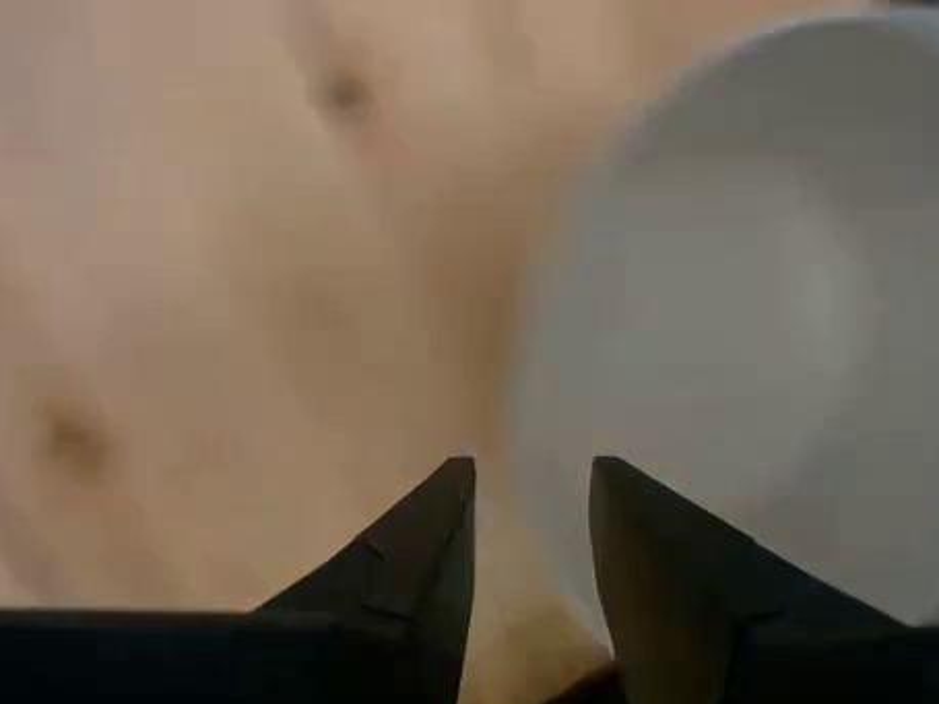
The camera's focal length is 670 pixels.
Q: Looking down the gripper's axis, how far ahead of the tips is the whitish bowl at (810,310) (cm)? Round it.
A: Approximately 13 cm
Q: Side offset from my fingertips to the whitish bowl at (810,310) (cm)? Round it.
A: Right by 11 cm
